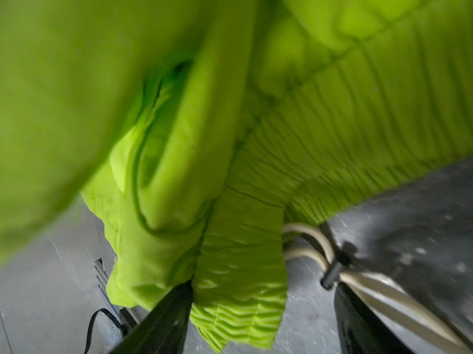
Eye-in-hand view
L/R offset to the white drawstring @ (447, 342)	right 85 mm
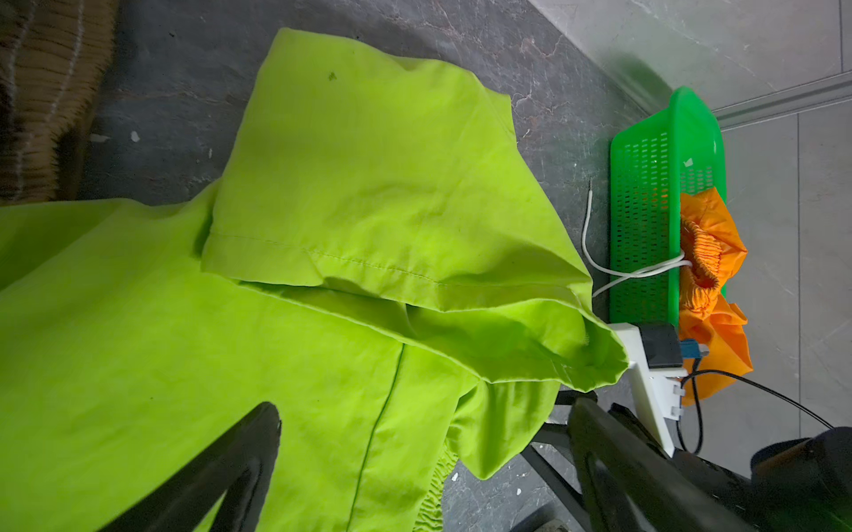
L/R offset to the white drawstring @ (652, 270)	right 298 mm
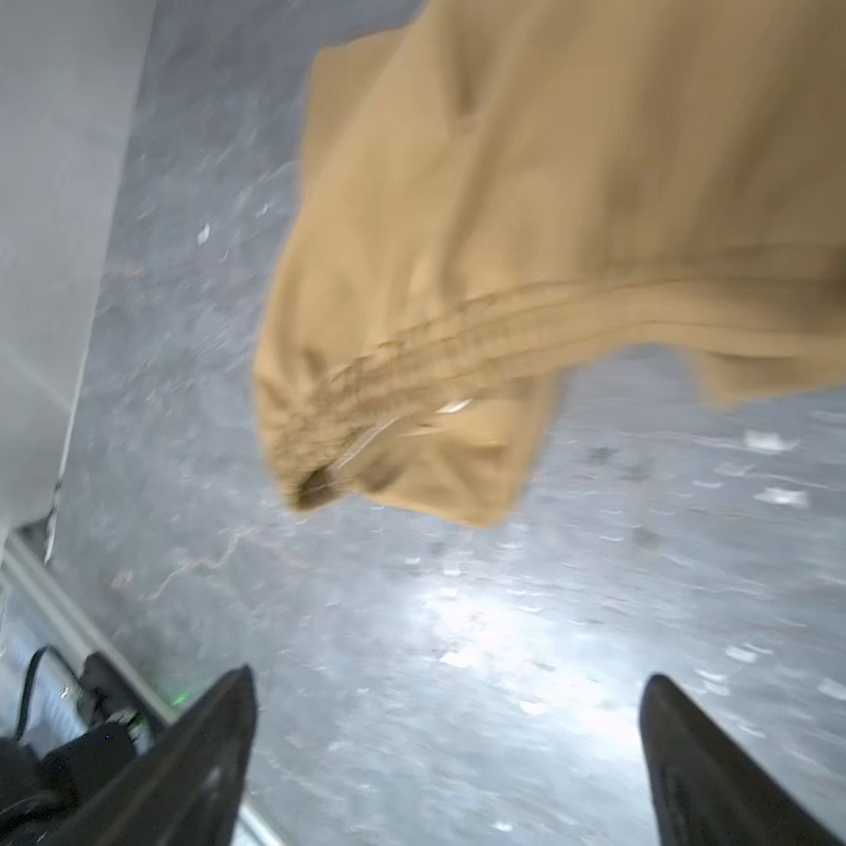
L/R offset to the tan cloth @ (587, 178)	right 58 mm
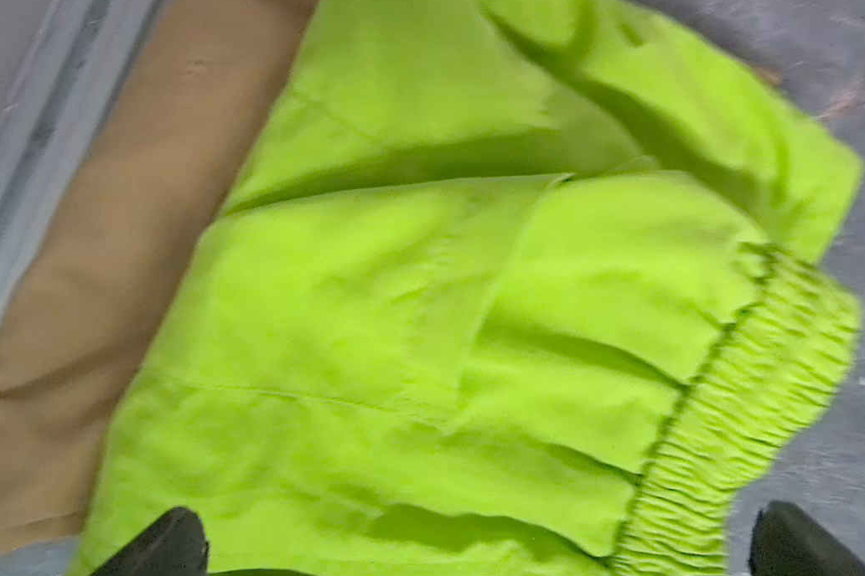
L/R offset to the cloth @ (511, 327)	right 14 mm
